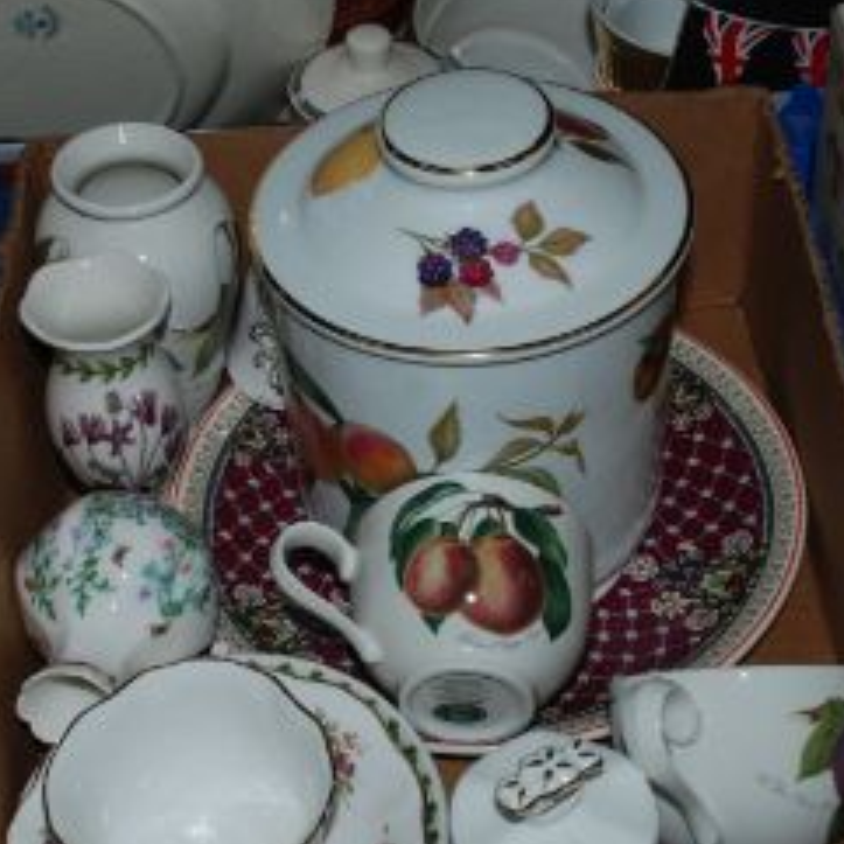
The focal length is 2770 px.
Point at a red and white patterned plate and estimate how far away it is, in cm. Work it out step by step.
Pixel: (635, 614)
Edges: (166, 495), (803, 537)
Span in the image = sqrt((803 - 166)**2 + (537 - 495)**2) = 638 px
True span ~ 25.7 cm
Distance from the camera = focal length * true span / span in the image = 2770 * 25.7 / 638 = 111.6 cm
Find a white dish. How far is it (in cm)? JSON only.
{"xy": [358, 831], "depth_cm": 100.5}
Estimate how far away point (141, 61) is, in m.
1.233
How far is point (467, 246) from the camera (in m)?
0.991
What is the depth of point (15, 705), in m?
1.040
